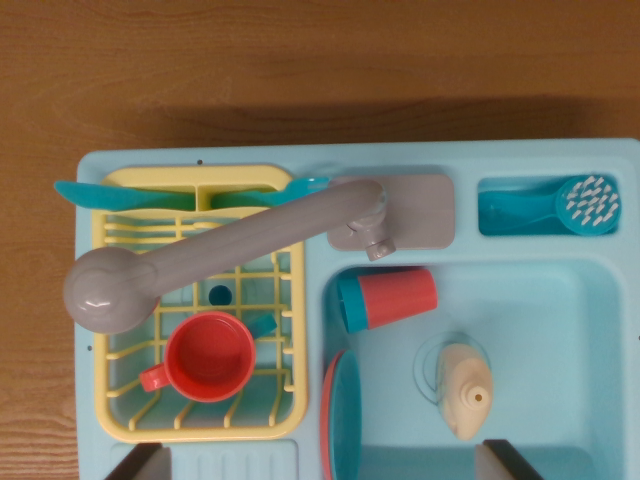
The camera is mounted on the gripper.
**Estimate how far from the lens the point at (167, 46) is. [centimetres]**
Around 52.6 centimetres

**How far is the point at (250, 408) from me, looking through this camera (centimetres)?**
Around 43.9 centimetres

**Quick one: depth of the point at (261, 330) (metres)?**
Around 0.431 metres

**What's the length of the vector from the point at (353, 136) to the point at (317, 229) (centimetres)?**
Around 28.0 centimetres

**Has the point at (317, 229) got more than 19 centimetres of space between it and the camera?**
Yep

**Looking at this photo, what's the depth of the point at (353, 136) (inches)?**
Around 20.3 inches

